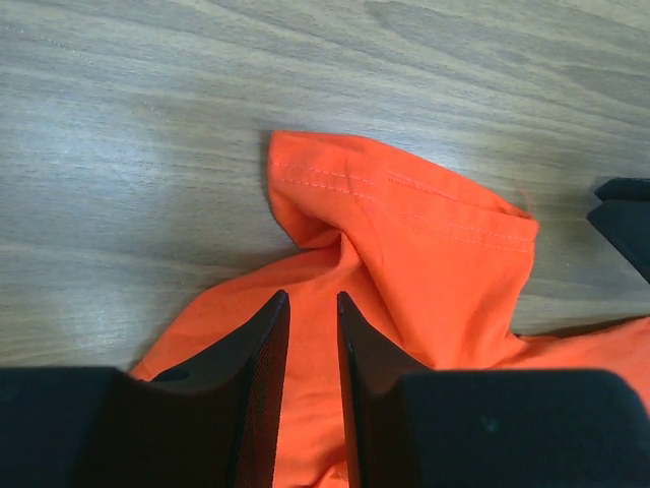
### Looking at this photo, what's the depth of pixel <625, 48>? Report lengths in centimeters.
About 21.5 centimeters

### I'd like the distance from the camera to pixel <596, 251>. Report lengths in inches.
About 9.6 inches

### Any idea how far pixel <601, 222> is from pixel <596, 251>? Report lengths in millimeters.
About 77 millimeters

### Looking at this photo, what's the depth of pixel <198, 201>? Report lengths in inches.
About 6.6 inches

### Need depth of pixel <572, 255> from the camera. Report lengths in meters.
About 0.239 meters

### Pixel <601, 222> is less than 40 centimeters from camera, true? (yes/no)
Yes

